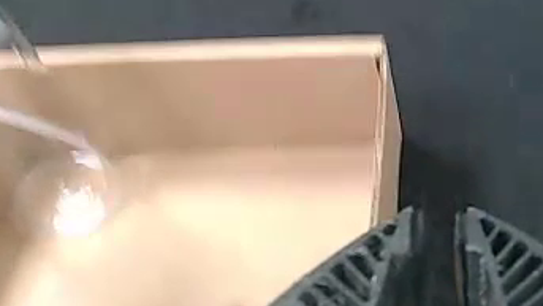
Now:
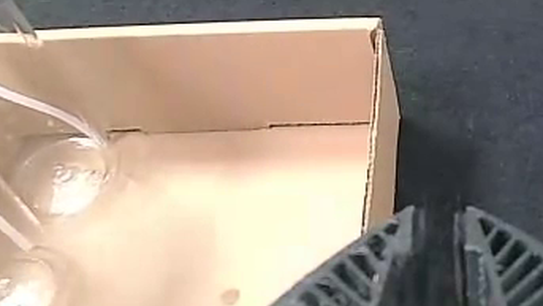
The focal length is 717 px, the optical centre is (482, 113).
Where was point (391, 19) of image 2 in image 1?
[394, 38]
